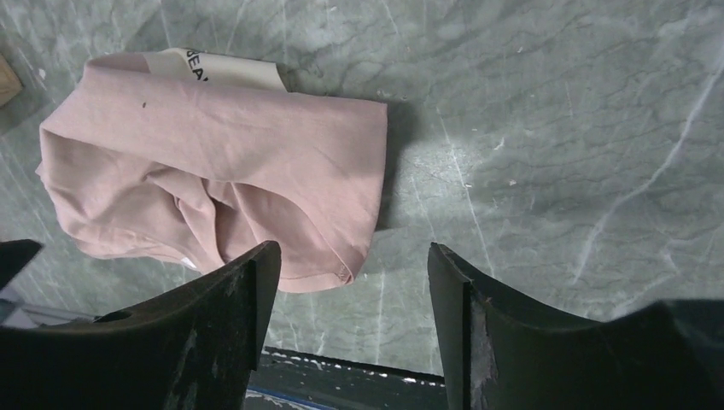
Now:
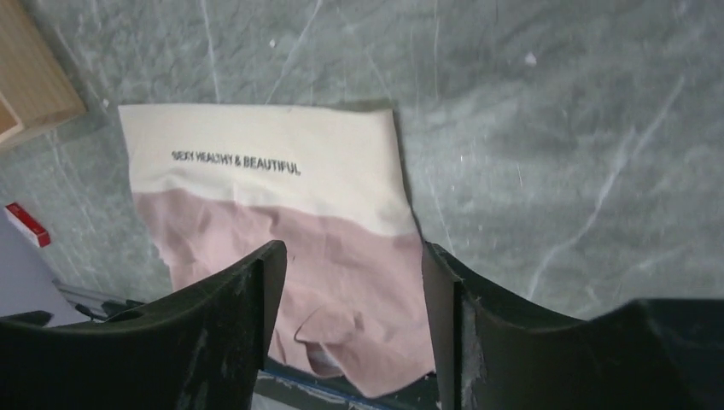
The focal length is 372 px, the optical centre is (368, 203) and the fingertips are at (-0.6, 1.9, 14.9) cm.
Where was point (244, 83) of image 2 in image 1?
[200, 20]
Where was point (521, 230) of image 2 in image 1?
[569, 180]
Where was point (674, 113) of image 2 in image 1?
out of view
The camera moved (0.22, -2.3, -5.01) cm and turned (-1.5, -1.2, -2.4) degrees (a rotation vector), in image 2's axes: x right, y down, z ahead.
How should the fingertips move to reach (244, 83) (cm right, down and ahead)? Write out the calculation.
Same point in image 1: (200, 20)
Lens distortion: small
Without the rotation = (200, 20) rotated by (1.5, 1.2, 2.4) degrees = (215, 3)
Disparity in y = 3 - 83 = -80 px
Pixels from centre = 3 - 203 = -200 px
Depth = (focal length × move down - pixels from centre × move ahead) / disparity = (372 × (-2.3) - (-200) × (-5.01)) / (-80) = (-855.6 - 1002) / (-80) = -1857.6 / (-80) = 23.2 cm
Right of the camera = (x - centre x) × depth / focal length = (244 - 368) × 23.2 / 372 = -7.7 cm
Down from the camera = (y - centre y) × depth / focal length = (83 - 203) × 23.2 / 372 = -7.5 cm
From the fingertips = (right, down, depth) - fingertips = (-7.7, -7.5, 23.2) - (-0.6, 1.9, 14.9) = (-7.1, -9.4, 8.3) cm
Between the fingers? no
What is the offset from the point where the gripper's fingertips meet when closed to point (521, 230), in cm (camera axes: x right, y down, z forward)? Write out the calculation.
Same point in image 1: (569, 180)
Lens distortion: small
Without the rotation = (569, 180) rotated by (1.5, 1.2, 2.4) degrees = (581, 179)
Disparity in x = 581 - 521 = 60 px
Pixels from centre = 581 - 368 = 213 px
Depth = (focal length × move right - pixels from centre × move ahead) / disparity = (372 × 0.22 - 213 × (-5.01)) / 60 = (81.84 - (-1067.13)) / 60 = 1148.97 / 60 = 19.1 cm
Right of the camera = (x - centre x) × depth / focal length = (521 - 368) × 19.1 / 372 = 7.9 cm
Down from the camera = (y - centre y) × depth / focal length = (230 - 203) × 19.1 / 372 = 1.4 cm
From the fingertips = (right, down, depth) - fingertips = (7.9, 1.4, 19.1) - (-0.6, 1.9, 14.9) = (8.5, -0.5, 4.2) cm
Between the fingers? no
